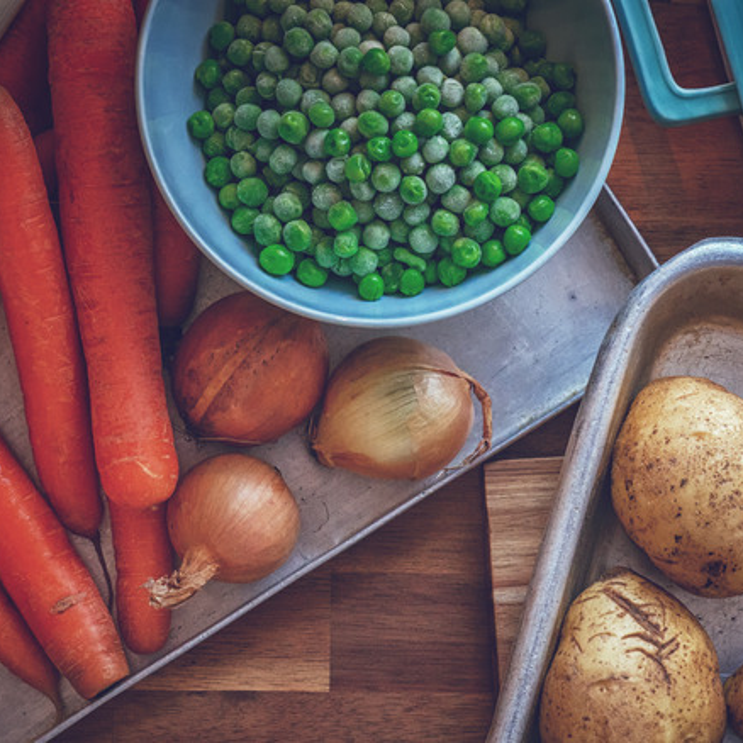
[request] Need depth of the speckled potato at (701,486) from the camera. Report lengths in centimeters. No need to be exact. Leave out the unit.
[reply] 35
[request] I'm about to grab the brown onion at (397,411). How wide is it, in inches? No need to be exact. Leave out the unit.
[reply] 2
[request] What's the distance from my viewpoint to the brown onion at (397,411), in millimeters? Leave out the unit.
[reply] 376
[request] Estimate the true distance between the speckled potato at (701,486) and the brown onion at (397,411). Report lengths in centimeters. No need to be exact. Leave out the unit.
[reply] 11
